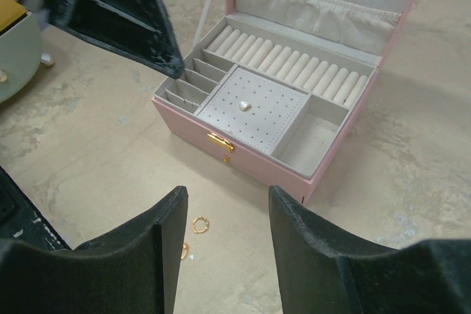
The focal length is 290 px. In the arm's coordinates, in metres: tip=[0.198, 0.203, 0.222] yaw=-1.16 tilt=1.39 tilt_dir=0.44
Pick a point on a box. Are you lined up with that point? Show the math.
Box: pixel (264, 101)
Going straight down, the gripper lands at: (258, 259)
Error right in the picture ≈ 0.022 m
Error up in the picture ≈ 0.171 m
Picture right, in the arm's axes = (cos(yaw), sin(yaw)) = (cos(-1.16), sin(-1.16)) = (0.399, -0.917)
Picture up, in the arm's axes = (-sin(yaw), cos(yaw)) = (0.917, 0.399)
Move = error right · picture right + error up · picture up = 0.022 · (0.399, -0.917) + 0.171 · (0.917, 0.399) = (0.166, 0.048) m
Target = tip + move = (0.198, 0.203) + (0.166, 0.048) = (0.364, 0.251) m
Length of the move = √(0.166² + 0.048²) = 0.173 m
Lined up (within 0.02 m)? 0.173 ≥ 0.02, so no
